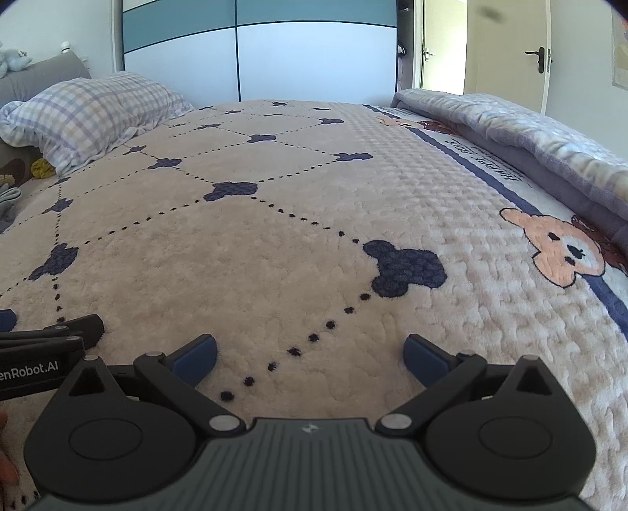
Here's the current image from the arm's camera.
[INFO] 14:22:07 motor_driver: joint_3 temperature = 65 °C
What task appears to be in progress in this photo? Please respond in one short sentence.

An open gripper is held over a bed, possibly in order to tidy the bedding.

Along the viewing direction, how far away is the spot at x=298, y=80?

The range from the camera to the spot at x=298, y=80 is 135.7 centimeters.

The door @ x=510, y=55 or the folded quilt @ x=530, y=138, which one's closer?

For the folded quilt @ x=530, y=138 versus the door @ x=510, y=55, closer to the camera is the folded quilt.

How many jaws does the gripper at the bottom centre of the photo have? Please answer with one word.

Two

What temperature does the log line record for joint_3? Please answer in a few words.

65 °C

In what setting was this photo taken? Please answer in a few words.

A bedroom

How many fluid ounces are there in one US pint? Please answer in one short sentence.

There are 16 US fluid ounces in one US pint.

